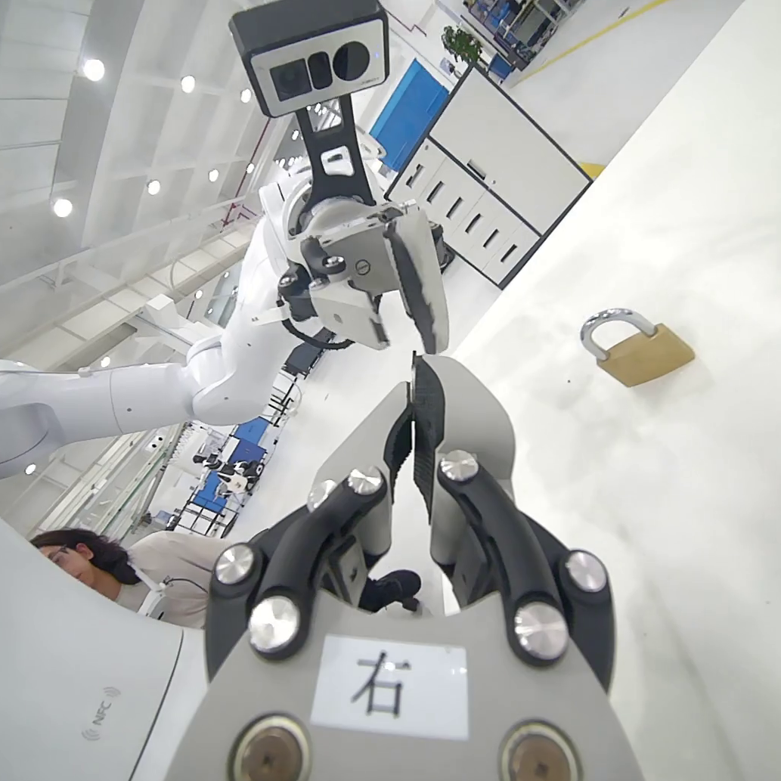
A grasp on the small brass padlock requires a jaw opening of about 42 millimeters.
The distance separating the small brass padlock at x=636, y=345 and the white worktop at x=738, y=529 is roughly 106 millimeters.
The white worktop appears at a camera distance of 142 millimeters.
